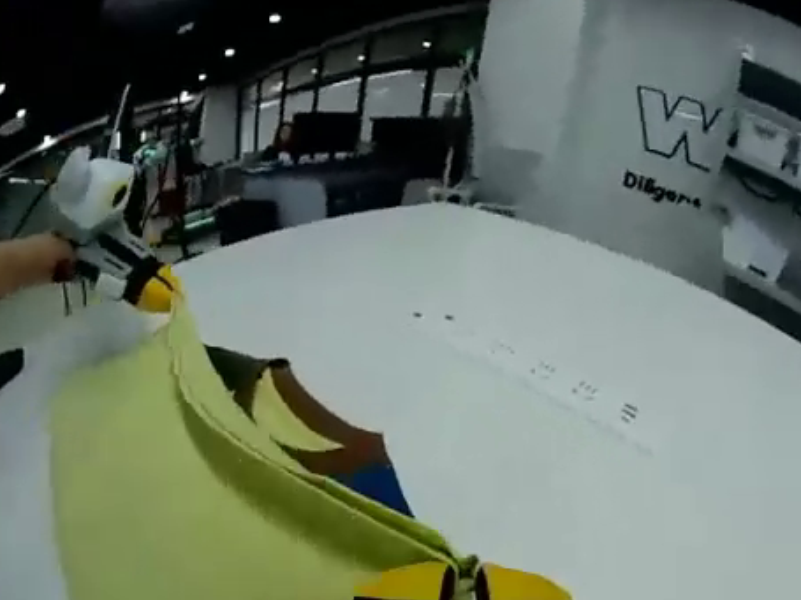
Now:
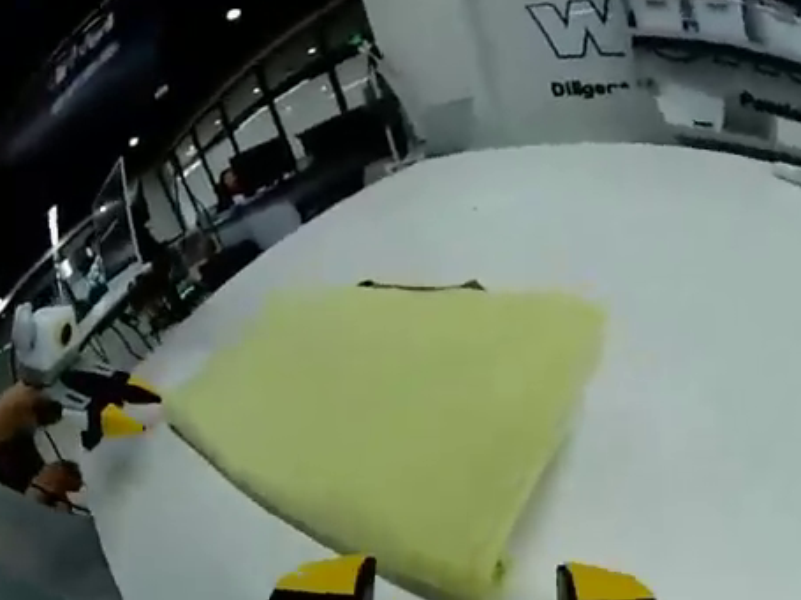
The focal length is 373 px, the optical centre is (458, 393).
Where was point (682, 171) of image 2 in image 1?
[714, 346]
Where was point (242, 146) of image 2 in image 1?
[320, 106]
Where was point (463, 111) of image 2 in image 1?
[528, 165]
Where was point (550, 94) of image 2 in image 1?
[620, 181]
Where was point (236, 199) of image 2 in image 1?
[281, 156]
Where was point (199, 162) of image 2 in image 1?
[278, 102]
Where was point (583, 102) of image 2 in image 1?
[649, 203]
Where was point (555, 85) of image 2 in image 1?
[629, 175]
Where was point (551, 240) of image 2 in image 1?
[461, 428]
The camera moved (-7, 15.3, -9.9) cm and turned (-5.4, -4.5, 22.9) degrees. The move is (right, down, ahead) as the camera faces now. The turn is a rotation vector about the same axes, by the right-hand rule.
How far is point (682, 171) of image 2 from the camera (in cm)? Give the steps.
In image 1: (714, 346)
Lens distortion: too large to triangulate
Depth: about 49.2 cm
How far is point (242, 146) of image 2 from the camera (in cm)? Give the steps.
In image 1: (320, 106)
Lens distortion: too large to triangulate
Depth: about 337.7 cm
